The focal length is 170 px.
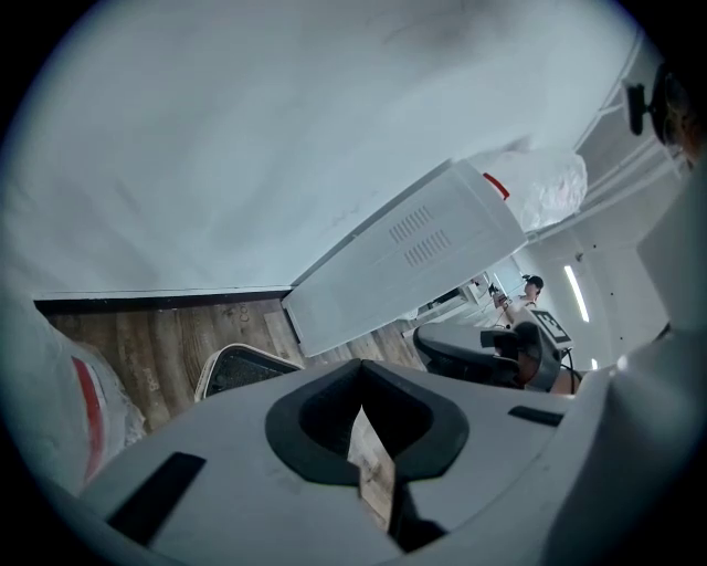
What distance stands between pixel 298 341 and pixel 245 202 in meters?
0.556

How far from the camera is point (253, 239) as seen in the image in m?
0.325

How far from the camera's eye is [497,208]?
0.991ft

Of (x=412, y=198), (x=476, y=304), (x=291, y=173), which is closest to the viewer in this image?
(x=291, y=173)

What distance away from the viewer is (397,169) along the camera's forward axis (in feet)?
1.081

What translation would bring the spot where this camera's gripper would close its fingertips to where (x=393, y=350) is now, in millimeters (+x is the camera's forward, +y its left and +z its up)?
(1094, -284, -465)

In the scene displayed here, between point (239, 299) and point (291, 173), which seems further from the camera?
point (239, 299)

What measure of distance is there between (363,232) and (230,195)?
0.347 metres

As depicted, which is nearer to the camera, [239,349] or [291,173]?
[291,173]

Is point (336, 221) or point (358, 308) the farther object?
point (358, 308)

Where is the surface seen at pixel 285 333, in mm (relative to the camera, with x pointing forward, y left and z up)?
(620, 277, -200)

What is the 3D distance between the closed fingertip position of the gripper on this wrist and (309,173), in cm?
29.1

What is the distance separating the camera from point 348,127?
198mm

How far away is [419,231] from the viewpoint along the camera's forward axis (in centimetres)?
40.0

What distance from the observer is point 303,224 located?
0.369m

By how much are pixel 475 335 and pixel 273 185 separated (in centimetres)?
34.0

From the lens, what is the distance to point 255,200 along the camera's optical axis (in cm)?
24.5

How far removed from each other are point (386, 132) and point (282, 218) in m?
0.255

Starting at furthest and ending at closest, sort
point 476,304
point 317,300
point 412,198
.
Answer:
point 476,304, point 317,300, point 412,198

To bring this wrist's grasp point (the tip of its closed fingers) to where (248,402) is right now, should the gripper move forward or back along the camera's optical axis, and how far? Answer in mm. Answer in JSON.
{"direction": "back", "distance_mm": 55}

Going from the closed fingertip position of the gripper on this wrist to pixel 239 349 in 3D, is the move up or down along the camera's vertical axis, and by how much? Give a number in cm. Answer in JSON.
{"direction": "down", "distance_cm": 9.9}

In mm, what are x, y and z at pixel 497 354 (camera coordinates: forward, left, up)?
(116, -127, -64)

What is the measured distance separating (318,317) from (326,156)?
48.4 cm

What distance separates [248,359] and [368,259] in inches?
16.40

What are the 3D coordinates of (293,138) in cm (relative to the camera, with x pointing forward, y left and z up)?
(18.1, 8.6, 20.0)

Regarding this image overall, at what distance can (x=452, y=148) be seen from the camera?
313mm

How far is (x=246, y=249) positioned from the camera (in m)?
0.340
